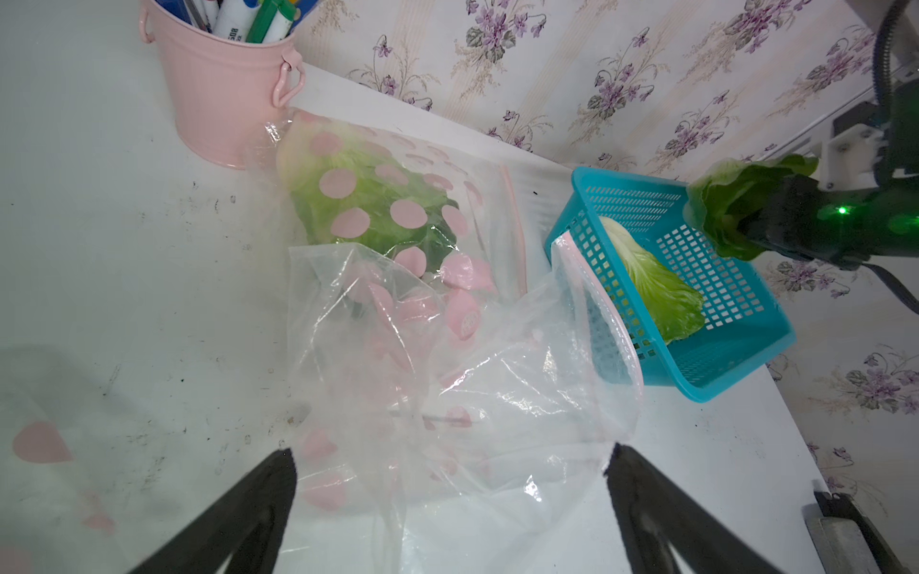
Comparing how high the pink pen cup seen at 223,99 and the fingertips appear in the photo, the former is higher.
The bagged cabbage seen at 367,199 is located 17.5 centimetres from the end effector's fingertips.
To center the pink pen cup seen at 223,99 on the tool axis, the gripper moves 17.6 centimetres left and 9.4 centimetres up.
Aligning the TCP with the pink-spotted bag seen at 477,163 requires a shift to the right.
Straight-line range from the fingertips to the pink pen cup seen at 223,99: 29.4 centimetres.
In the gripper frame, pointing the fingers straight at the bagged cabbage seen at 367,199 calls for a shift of 5.9 centimetres left and 3.6 centimetres up.
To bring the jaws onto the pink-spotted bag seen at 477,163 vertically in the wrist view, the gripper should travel 2.0 centimetres up.
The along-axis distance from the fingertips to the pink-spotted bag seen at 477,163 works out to 43.4 centimetres.
